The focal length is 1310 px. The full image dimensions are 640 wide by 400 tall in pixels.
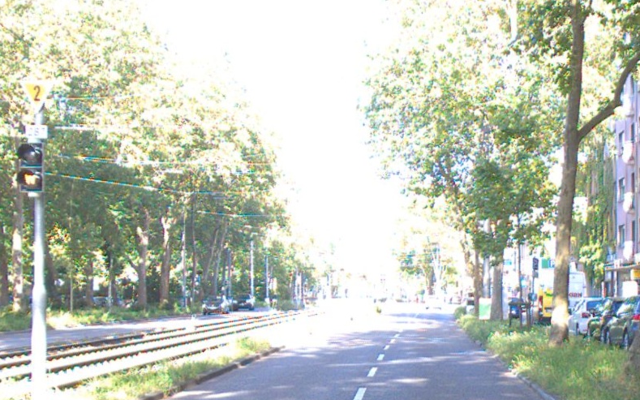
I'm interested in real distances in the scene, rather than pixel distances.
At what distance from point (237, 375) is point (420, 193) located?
163 feet

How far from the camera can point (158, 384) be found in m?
19.7

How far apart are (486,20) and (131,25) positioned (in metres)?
17.5

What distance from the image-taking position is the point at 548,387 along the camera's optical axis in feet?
65.1

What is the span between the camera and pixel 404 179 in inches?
2807

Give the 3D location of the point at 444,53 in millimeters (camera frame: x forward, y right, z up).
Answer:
(50869, 4833, 5392)

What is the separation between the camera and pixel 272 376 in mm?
24336

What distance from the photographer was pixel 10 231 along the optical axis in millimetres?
75806

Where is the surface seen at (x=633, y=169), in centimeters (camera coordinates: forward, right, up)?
(7788, 1890, 179)

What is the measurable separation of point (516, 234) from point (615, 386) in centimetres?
2321

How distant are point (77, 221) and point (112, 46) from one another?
17244 mm

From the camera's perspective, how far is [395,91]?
169 ft

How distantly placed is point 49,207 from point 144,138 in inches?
571

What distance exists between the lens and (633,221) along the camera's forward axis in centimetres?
7813

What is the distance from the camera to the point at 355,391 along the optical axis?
20.4m

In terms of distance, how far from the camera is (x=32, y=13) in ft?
185

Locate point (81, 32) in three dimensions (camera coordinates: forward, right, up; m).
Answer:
(62.66, -10.95, 7.32)
